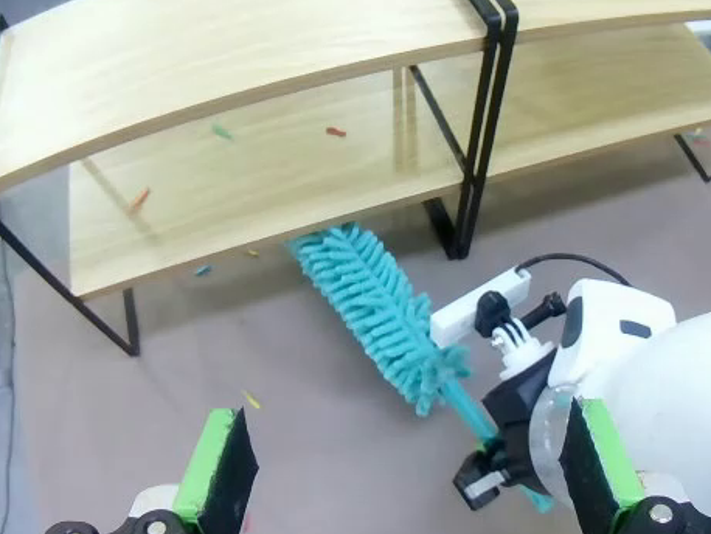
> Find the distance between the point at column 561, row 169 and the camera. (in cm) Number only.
72.3
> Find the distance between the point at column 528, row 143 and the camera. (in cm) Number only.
55.0
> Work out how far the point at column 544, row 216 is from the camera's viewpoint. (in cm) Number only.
69.3
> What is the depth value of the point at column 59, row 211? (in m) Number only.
1.637
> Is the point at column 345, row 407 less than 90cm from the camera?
Yes
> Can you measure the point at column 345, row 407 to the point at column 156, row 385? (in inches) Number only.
8.9
